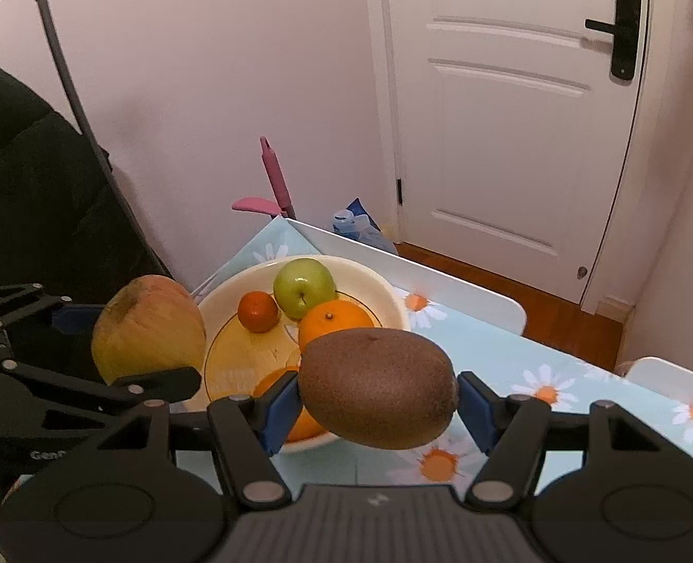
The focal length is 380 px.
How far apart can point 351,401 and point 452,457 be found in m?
0.174

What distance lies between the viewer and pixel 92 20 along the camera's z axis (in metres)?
0.471

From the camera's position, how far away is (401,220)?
1.554 m

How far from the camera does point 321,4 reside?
88.1 cm

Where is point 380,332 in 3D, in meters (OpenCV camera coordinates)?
(0.012, 0.018, 0.139)

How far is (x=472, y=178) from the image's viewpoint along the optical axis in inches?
48.04

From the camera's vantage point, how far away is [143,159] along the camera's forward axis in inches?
27.43

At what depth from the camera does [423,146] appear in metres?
1.261

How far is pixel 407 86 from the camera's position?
1.145m

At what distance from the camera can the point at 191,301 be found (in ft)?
0.681

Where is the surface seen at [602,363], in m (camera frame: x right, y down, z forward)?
(0.838, 0.269, 1.064)

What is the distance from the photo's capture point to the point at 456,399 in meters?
0.126

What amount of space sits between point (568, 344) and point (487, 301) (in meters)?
1.057

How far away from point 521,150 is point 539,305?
568 millimetres

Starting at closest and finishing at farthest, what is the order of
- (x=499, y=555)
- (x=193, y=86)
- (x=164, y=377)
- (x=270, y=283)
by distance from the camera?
(x=499, y=555)
(x=164, y=377)
(x=270, y=283)
(x=193, y=86)

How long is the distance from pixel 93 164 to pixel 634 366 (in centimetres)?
75.0

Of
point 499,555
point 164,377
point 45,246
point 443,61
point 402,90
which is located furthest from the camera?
point 402,90

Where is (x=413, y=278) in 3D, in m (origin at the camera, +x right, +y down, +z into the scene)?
(0.061, -0.003, 0.358)

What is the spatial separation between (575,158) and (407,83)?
22.59 inches

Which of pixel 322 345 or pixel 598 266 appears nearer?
pixel 322 345

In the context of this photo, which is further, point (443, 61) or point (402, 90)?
point (402, 90)

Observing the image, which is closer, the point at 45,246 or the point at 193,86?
the point at 45,246

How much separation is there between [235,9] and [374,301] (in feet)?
2.561
